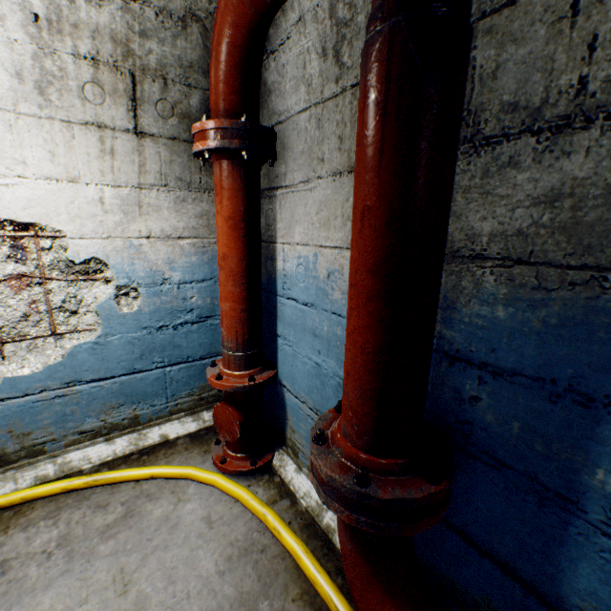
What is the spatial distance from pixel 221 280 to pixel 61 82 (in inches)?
54.6

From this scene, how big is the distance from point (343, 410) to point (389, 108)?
0.89m

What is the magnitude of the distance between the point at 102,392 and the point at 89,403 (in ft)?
0.34

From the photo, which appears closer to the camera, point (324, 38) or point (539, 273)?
point (539, 273)

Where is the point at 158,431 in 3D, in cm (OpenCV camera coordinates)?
(-117, 100, 243)

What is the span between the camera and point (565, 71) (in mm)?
738

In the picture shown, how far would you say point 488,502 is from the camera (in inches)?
40.4

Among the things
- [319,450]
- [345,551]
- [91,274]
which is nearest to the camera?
[319,450]

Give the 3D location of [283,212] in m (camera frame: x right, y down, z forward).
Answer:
(-0.14, -0.56, 1.85)

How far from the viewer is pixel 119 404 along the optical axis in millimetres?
2268

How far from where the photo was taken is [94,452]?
2189 mm

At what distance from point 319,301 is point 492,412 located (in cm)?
94

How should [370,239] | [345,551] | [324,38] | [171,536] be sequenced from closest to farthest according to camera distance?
[370,239] → [345,551] → [324,38] → [171,536]

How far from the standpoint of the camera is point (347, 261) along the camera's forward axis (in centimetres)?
144

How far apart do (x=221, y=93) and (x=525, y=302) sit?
1742 millimetres

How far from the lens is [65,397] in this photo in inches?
81.2

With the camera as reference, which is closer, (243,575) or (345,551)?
(345,551)

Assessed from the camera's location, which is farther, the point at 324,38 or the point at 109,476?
the point at 109,476

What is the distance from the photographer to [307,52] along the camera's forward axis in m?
1.41

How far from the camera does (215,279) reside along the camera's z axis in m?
2.48

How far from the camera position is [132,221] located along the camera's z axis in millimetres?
2074

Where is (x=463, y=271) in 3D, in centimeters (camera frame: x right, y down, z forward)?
(52, -11, 100)

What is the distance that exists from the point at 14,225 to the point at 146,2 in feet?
4.71
